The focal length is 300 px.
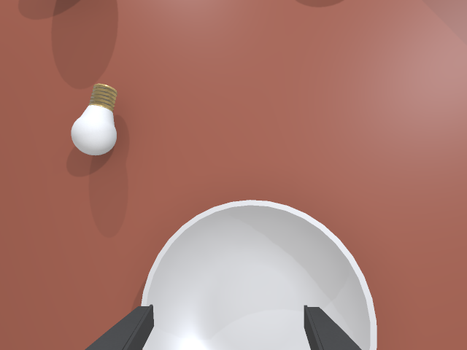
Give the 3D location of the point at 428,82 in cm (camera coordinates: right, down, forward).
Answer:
(12.9, -6.1, 19.7)

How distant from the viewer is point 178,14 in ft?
0.794

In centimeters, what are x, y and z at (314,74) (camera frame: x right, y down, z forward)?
(5.8, -7.1, 21.1)

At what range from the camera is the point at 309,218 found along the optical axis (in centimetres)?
16.2

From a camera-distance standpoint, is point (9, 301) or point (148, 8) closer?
point (9, 301)

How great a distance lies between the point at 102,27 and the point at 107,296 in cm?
21.3

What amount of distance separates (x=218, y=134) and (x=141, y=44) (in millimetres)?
104

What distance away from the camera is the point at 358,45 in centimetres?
21.1

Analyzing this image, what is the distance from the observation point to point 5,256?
216mm

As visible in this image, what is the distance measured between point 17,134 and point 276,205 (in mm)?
215

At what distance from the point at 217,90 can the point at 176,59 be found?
44 millimetres

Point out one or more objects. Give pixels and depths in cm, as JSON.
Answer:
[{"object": "bowl", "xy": [254, 282], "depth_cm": 18.1}, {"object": "bulb", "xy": [96, 122], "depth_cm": 19.9}]

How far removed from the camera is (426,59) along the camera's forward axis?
7.89 inches

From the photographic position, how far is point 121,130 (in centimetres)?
22.5

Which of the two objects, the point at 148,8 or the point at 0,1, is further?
the point at 0,1

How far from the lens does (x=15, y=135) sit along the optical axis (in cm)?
23.9

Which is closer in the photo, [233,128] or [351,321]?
[351,321]

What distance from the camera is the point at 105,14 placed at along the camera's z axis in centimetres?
25.4
